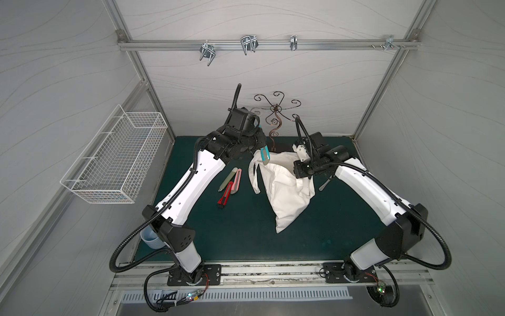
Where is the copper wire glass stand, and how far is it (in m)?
(275, 116), 0.955 m
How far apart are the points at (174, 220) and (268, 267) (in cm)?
52.1
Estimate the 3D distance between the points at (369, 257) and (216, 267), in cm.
54.7
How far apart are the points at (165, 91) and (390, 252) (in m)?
1.125
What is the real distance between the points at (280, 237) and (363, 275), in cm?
33.0
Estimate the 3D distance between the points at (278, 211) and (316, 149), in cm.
32.9
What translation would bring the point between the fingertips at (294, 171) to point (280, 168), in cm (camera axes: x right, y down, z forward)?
-6.6, -1.8, -5.7
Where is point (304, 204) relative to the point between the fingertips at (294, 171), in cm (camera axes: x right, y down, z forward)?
4.9, 14.4, 2.2
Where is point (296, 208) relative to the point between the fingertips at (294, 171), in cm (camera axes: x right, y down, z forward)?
1.0, 15.8, 0.1
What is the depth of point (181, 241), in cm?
45.4
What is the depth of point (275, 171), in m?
0.763
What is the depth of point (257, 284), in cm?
73.6
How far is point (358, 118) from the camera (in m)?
1.166
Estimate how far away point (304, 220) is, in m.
0.890
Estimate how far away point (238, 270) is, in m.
0.770
